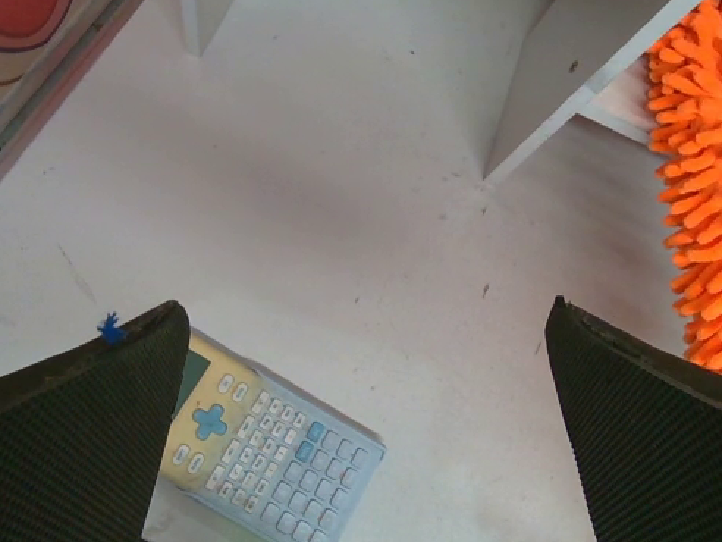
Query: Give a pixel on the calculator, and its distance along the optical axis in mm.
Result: 263,444, 350 millimetres
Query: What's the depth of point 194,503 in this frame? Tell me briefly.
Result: The depth is 347 millimetres.
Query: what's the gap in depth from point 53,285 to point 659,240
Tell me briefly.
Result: By about 108 millimetres.
